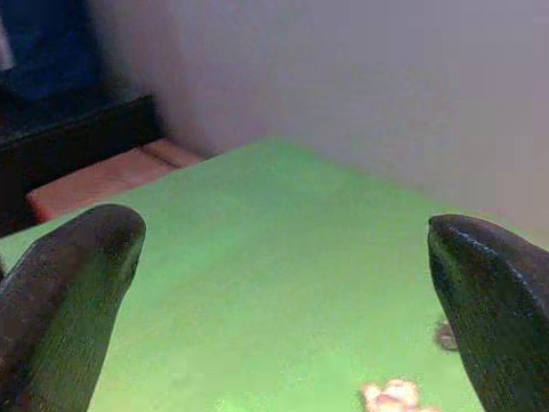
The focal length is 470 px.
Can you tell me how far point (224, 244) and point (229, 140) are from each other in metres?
0.361

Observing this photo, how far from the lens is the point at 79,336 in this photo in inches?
2.80

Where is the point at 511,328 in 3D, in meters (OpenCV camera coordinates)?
(0.037, 0.019, 0.075)

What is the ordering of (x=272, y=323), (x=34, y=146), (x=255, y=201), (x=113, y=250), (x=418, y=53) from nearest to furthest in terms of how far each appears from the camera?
1. (x=113, y=250)
2. (x=272, y=323)
3. (x=418, y=53)
4. (x=255, y=201)
5. (x=34, y=146)

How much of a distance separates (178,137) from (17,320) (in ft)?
3.050

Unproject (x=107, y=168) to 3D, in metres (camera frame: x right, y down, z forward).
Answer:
(-0.325, -0.072, 0.873)

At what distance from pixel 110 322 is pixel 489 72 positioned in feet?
1.513

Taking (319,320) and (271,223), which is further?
(271,223)

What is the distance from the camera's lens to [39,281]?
0.214ft

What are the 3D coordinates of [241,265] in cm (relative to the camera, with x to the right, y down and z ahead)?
(-3.5, 6.2, 47.8)

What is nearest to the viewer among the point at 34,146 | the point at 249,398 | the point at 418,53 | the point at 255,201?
the point at 249,398

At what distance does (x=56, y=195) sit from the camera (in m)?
0.813

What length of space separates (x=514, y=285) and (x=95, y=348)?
0.070m

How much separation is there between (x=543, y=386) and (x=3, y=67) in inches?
44.17

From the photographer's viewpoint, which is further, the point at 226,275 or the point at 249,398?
the point at 226,275

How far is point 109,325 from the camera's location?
0.284ft

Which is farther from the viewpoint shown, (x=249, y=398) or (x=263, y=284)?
(x=263, y=284)

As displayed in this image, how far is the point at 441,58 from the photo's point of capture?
0.482m

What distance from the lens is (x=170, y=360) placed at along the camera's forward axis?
0.385m

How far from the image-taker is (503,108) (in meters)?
0.457

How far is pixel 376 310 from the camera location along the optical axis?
0.418 m

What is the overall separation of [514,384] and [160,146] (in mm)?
912

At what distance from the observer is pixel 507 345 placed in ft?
0.253
